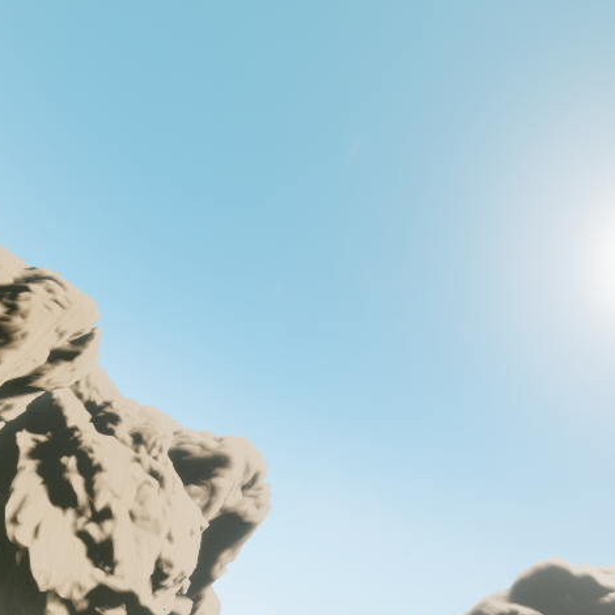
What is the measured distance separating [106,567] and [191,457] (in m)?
33.7

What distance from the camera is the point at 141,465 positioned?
6005cm

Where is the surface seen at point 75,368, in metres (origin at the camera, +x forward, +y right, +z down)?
(48.07, -26.00, 6.74)

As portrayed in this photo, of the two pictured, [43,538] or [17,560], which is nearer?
[17,560]

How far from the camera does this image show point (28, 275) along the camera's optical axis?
144 ft

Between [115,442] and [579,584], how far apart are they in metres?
81.0

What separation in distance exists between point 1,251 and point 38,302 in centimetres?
2390

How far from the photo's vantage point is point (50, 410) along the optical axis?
59.0 m

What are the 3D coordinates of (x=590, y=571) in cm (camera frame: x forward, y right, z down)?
(7491, 5032, 4658)

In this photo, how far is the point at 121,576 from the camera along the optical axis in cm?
4404

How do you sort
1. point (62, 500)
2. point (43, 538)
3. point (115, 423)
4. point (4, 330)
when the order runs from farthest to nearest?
point (115, 423) → point (62, 500) → point (43, 538) → point (4, 330)

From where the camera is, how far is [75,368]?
158 ft

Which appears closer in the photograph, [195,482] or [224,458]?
[195,482]

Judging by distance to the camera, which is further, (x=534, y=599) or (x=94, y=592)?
(x=534, y=599)

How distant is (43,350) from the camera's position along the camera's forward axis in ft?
141

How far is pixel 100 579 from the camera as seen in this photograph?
4271cm

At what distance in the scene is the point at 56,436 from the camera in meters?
56.8

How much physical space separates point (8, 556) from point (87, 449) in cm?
1499

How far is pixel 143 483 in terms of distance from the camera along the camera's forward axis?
56.8 metres

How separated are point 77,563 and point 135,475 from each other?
14.2m

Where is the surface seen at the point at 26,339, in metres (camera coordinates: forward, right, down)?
(38.65, -25.28, 2.82)

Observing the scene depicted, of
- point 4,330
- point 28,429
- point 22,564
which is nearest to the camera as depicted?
point 4,330

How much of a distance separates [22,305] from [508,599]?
274ft
